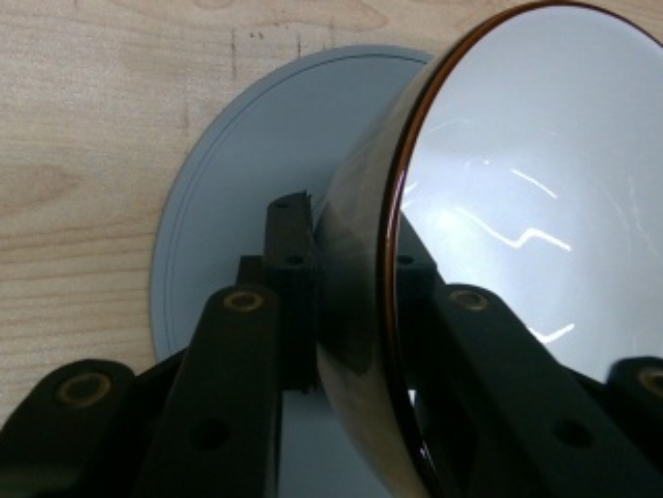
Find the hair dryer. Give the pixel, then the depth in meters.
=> not visible
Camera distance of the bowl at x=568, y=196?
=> 0.163 m
